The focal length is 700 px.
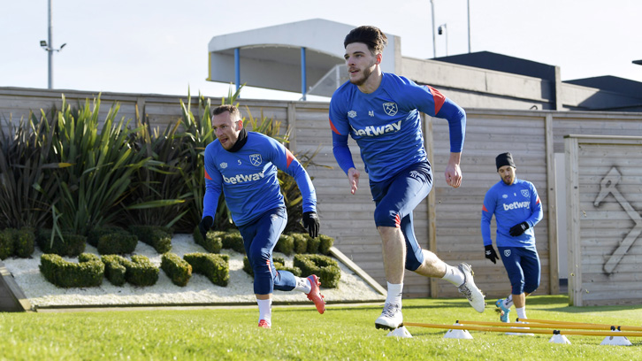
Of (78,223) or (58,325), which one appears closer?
(58,325)

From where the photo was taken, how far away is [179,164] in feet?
38.3

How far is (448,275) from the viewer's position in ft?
19.4

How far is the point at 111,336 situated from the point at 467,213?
11.3 metres

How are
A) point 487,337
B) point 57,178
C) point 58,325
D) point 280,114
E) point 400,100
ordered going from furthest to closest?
point 280,114
point 57,178
point 487,337
point 400,100
point 58,325

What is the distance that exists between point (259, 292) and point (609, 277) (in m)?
8.56

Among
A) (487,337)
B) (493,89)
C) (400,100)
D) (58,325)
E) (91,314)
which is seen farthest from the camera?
(493,89)

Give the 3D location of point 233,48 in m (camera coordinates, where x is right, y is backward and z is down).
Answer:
(-2.98, -23.95, -4.52)

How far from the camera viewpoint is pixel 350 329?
6.45m

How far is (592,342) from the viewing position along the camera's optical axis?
597 cm

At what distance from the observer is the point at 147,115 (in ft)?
40.6

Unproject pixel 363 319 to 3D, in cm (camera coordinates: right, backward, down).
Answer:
(49, -796, 158)

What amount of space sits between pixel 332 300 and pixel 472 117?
19.9 ft

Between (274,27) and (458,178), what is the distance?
724 inches

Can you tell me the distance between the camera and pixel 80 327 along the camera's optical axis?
4109 mm

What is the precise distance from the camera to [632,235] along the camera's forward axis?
12750 millimetres

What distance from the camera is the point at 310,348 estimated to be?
13.2 ft

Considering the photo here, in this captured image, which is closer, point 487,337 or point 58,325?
point 58,325

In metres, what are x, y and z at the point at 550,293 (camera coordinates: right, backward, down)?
(4.85, -14.81, 2.38)

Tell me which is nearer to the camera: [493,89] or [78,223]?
[78,223]

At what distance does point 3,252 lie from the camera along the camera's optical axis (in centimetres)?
958

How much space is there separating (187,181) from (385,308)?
7.05 m

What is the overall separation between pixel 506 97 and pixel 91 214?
50.9ft
